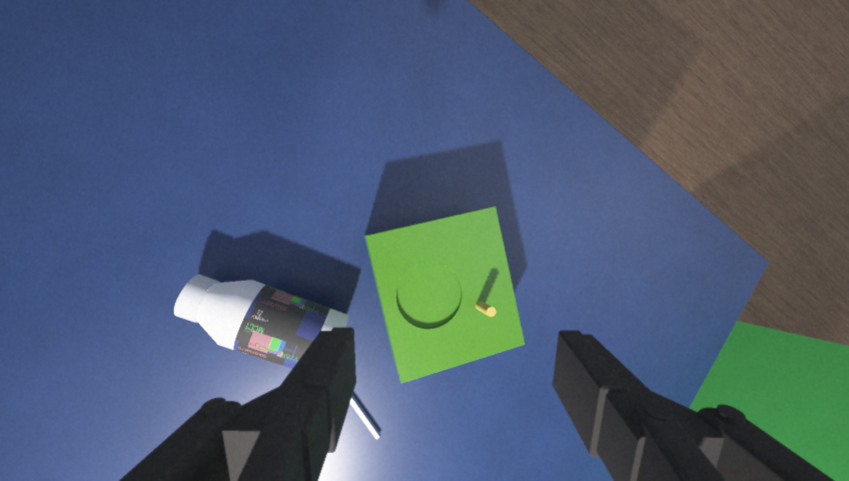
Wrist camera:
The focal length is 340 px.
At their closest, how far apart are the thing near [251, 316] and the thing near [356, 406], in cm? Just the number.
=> 2.5
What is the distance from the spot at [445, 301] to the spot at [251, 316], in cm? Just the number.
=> 12.9
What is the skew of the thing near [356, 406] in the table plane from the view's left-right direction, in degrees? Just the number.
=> 57
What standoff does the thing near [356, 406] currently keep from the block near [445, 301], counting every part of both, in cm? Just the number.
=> 4.3
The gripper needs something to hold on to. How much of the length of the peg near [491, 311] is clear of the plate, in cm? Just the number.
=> 2.2
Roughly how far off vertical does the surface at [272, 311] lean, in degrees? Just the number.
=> 54
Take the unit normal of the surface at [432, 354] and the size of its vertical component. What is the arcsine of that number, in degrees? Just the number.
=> 90
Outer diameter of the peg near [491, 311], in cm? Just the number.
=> 0.6
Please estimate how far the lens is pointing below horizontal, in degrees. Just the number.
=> 79
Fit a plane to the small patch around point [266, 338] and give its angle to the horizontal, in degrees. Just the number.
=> 7
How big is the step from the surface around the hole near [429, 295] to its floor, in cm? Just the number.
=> 0.4
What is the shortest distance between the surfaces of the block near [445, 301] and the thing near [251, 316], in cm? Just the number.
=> 2.5
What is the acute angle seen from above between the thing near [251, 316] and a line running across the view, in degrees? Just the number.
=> 23
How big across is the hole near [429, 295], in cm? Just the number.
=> 4.7
